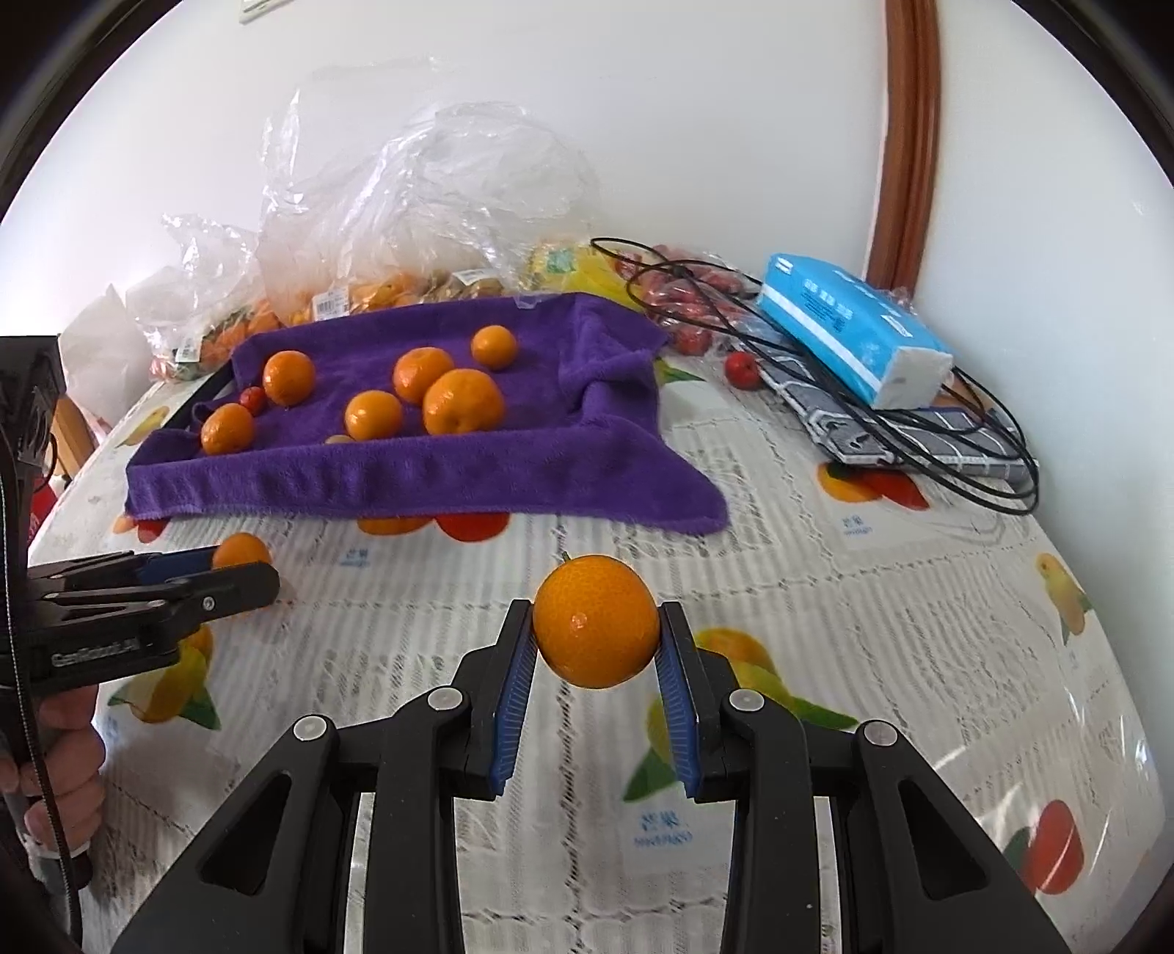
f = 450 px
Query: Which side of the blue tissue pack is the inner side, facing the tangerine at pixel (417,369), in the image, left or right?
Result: left
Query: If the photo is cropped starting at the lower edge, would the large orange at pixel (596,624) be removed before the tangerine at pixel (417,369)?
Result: yes
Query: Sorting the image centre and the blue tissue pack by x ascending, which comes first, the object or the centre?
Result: the centre
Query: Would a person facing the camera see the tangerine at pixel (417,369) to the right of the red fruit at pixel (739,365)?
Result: yes
